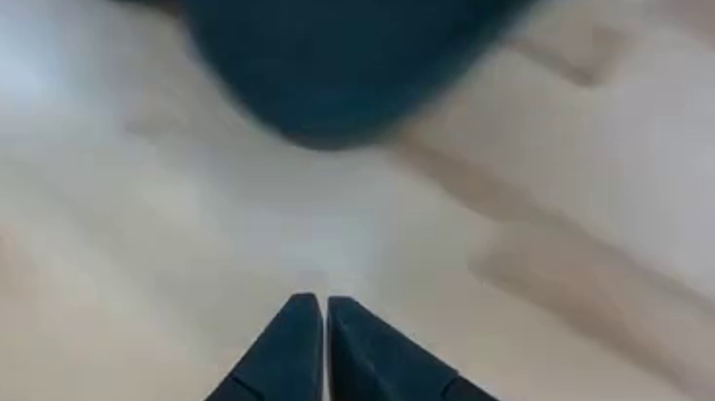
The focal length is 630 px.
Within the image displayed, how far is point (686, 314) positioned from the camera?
0.178 meters

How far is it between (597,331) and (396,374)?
0.389ft

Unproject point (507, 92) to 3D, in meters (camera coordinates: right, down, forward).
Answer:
(0.041, -0.030, 0.186)

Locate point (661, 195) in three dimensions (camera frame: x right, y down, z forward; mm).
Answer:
(80, -1, 181)

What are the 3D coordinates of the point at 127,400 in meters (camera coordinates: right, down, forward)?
(-0.071, 0.062, 0.188)

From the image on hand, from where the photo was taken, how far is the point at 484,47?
18.7 centimetres

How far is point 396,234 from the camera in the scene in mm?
185

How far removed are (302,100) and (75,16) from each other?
82mm

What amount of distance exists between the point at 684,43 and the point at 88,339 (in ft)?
0.629

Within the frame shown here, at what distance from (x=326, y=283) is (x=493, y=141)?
0.062 m

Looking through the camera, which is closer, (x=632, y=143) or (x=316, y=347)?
(x=316, y=347)

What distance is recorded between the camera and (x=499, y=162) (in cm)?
18.5

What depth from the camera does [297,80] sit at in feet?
0.624

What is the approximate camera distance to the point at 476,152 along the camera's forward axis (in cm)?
18.5

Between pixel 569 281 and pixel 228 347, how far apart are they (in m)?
0.098

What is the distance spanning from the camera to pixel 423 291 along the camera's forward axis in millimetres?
184

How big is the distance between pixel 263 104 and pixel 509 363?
10.2 cm

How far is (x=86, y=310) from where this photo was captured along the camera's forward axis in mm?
191

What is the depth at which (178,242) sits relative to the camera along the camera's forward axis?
0.625 ft
